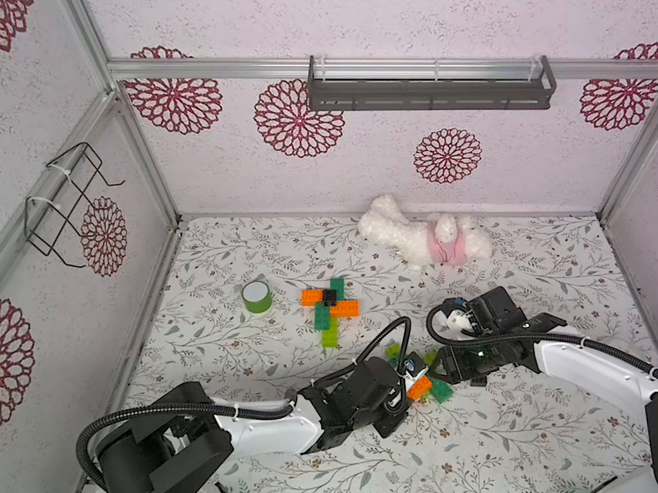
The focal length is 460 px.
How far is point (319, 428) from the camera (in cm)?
60.7
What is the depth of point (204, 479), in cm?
45.8
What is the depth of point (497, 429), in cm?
87.7
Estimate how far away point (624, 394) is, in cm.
51.5
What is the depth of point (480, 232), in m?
1.081
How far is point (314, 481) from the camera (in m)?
0.820
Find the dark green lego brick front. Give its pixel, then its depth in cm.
(321, 310), 100.9 cm
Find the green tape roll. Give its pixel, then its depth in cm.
(257, 298), 100.4 cm
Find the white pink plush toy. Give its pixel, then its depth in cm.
(445, 239), 101.7 cm
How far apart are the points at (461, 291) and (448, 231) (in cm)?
16.3
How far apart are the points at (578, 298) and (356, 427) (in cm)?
64.9
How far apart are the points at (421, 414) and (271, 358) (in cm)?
33.2
